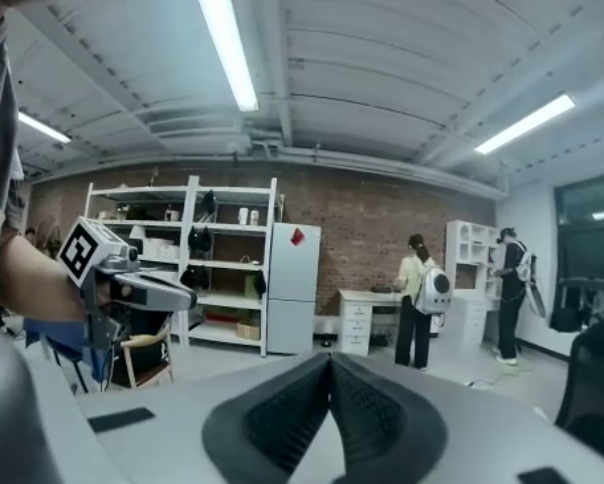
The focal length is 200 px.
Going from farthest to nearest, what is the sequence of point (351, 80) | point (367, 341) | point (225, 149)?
1. point (225, 149)
2. point (367, 341)
3. point (351, 80)

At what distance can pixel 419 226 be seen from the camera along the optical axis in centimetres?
278.5

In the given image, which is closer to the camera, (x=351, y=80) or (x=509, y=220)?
(x=351, y=80)

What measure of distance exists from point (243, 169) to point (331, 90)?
166.9 cm

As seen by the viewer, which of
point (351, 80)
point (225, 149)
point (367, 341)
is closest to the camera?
point (351, 80)

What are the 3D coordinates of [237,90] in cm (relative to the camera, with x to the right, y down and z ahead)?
(-57.5, -127.9, 149.1)

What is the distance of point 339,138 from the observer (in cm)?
270.5

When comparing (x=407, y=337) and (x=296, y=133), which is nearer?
(x=407, y=337)

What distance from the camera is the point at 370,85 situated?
5.429ft

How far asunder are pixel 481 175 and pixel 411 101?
89.24 inches

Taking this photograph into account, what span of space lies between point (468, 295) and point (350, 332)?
2047mm

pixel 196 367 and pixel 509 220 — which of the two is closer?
pixel 196 367

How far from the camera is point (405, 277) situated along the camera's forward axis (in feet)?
6.057

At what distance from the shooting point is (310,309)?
213.9 cm

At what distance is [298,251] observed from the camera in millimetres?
2187

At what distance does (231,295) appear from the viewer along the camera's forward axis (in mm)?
2458

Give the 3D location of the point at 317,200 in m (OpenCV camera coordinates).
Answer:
(0.212, -0.593, 2.855)

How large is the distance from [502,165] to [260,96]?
3.164 m

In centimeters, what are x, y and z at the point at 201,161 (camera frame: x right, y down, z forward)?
(-158.4, -126.8, 296.1)

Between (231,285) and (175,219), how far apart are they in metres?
1.152

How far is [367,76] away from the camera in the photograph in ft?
5.094

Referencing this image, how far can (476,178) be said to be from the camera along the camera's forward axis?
110.04 inches

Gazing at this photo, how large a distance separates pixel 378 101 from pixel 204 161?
8.469 feet
